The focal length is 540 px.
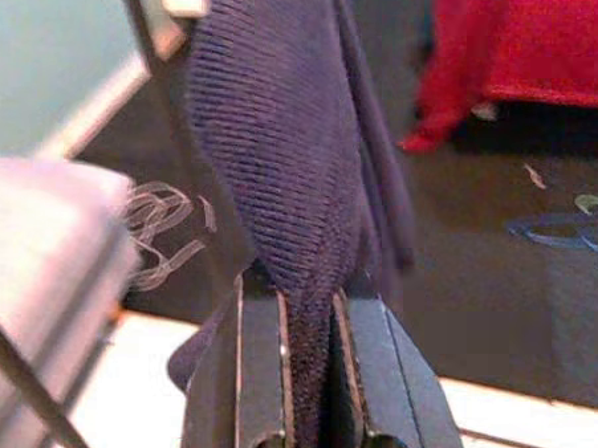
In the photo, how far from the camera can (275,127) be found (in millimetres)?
82

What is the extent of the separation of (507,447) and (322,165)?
84.6 cm

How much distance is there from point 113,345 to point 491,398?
2.130 ft

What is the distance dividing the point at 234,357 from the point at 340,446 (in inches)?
0.75

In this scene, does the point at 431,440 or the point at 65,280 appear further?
the point at 65,280

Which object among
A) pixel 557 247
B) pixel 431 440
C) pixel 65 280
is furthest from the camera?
pixel 557 247

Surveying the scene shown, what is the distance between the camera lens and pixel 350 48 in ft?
0.39

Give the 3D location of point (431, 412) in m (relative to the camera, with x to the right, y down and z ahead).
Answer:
(0.017, 0.025, 0.073)

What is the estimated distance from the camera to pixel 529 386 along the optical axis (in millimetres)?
871

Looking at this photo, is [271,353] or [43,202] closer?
[271,353]

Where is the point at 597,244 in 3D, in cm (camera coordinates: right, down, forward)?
(55.5, 3.6, 105.2)

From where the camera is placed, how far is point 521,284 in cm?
100.0

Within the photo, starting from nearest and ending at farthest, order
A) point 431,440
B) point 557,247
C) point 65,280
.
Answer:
point 431,440 → point 65,280 → point 557,247

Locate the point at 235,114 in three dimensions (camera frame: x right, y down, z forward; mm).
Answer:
(-10, -17, 80)

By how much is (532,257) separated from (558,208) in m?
0.15

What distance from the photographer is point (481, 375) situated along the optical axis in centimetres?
88.5

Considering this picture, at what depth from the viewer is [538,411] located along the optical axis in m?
0.85

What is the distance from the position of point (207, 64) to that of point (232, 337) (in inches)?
1.58

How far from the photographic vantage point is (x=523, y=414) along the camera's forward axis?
843 mm

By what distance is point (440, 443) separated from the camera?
7.0 cm

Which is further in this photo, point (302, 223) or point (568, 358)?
point (568, 358)

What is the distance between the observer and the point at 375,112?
5.31 inches
